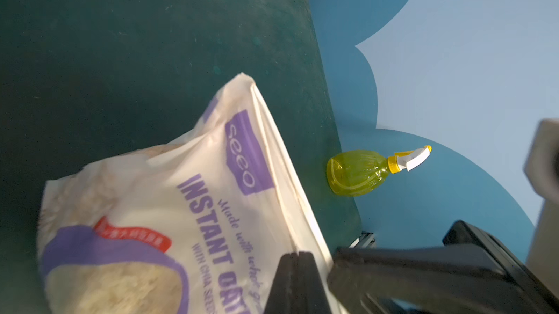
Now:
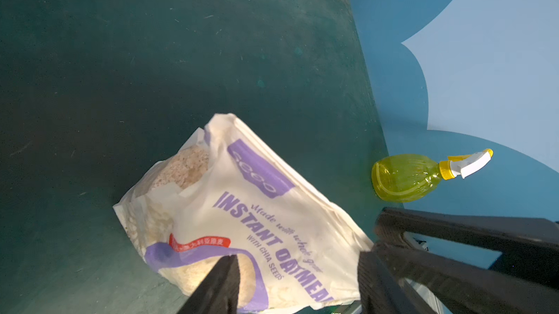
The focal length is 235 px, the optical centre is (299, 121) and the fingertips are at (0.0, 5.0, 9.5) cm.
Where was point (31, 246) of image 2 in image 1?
out of view
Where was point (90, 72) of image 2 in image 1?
out of view
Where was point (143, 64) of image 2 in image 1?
[69, 30]
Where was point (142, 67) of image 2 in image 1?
[67, 34]
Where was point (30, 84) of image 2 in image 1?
out of view
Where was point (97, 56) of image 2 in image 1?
[0, 11]
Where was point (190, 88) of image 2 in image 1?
[132, 66]
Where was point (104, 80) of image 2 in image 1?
[9, 44]
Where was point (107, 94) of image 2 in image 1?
[14, 62]
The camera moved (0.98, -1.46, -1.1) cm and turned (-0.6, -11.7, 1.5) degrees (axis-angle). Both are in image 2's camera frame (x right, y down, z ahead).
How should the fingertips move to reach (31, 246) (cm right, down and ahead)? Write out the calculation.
Same point in image 1: out of view, so can't triangulate
Depth by eye: about 17.3 cm
Right of the camera: about -19.9 cm
Down from the camera: about 8.5 cm
Offset = (right, down, depth) - fingertips = (-19.9, 8.5, 17.3) - (0.0, 5.0, 9.5) = (-19.9, 3.5, 7.8) cm
Would the fingertips close on that exact spot? no
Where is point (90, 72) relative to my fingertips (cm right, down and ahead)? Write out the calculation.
Same point in image 1: out of view, so can't triangulate
Depth by eye: about 21.8 cm
Right of the camera: about -19.5 cm
Down from the camera: about -4.4 cm
Offset = (right, down, depth) - fingertips = (-19.5, -4.4, 21.8) - (0.0, 5.0, 9.5) = (-19.5, -9.4, 12.3) cm
Would the fingertips close on that exact spot? no
